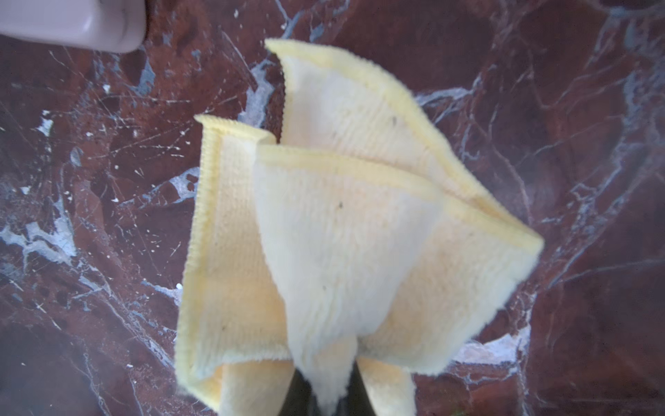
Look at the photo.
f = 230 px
point column 535, row 212 camera range: 118 mm
point column 166, row 341 camera distance: 181 mm
point column 82, row 157 depth value: 144 mm
depth excess of point column 178, row 175 over point column 463, row 89: 32 mm
closer: point column 391, row 49 or point column 51, row 275: Point column 391, row 49
point column 166, row 341 / point column 82, row 157 distance: 134 mm
